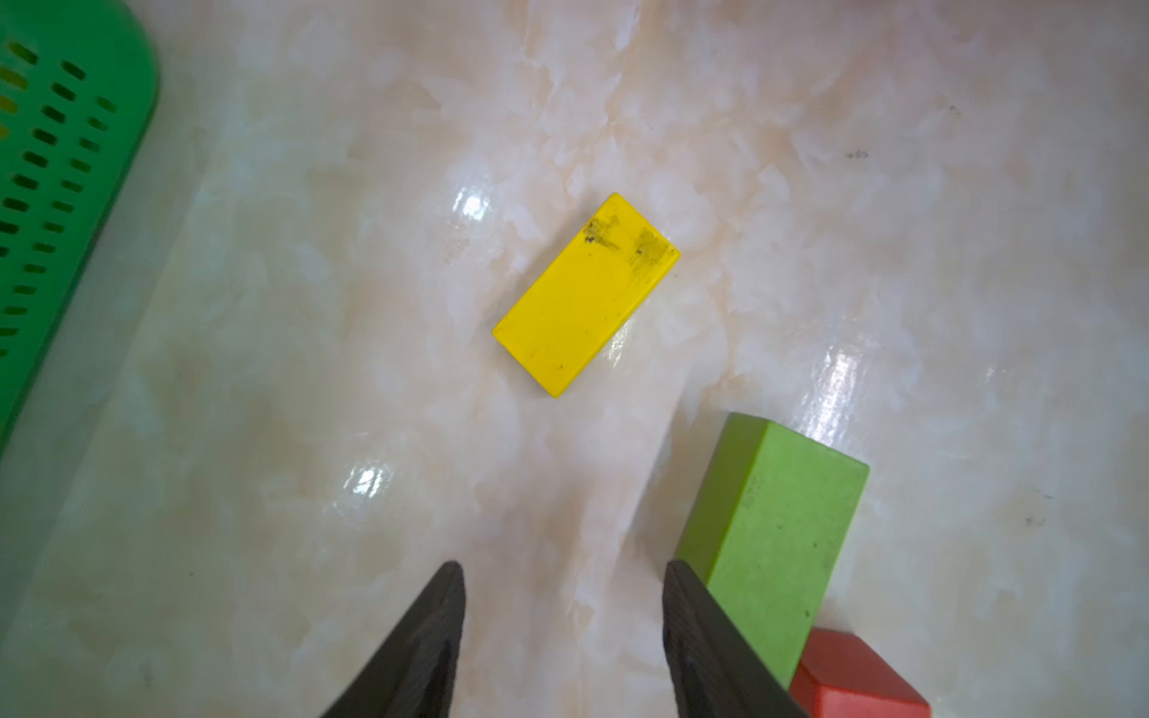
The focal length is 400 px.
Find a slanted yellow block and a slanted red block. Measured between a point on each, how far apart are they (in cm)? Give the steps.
Slanted yellow block: pixel (572, 310), depth ≈ 12.9 cm
Slanted red block: pixel (847, 684), depth ≈ 10.6 cm
Difference in the image plane ≈ 11.9 cm
Depth difference = 12.9 - 10.6 = 2.3 cm
Straight-line distance = √(difference in the image plane² + depth difference²) = √(11.9² + 2.3²) = 12.1 cm
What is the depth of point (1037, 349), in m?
0.14
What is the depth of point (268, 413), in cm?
14.9
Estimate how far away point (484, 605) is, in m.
0.14
